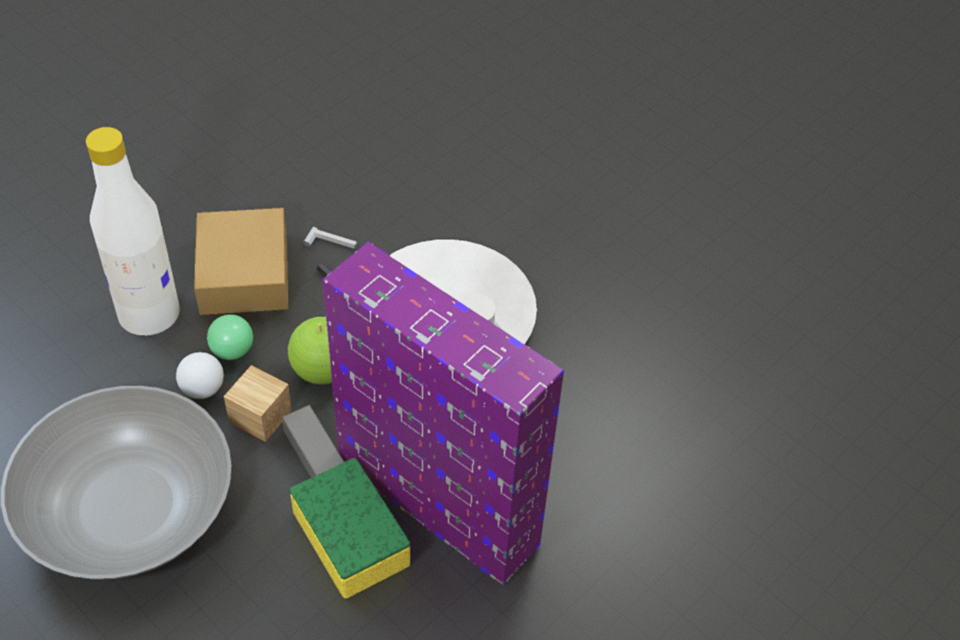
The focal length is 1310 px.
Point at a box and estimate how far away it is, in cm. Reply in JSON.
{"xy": [241, 261], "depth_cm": 128.8}
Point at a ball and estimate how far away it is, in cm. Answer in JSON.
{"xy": [230, 337], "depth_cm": 123.2}
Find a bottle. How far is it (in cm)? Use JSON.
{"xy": [130, 240], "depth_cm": 117.5}
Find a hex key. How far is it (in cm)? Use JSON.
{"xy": [328, 238], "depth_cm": 135.8}
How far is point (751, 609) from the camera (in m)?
1.115
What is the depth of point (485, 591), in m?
1.118
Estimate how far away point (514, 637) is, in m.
1.092
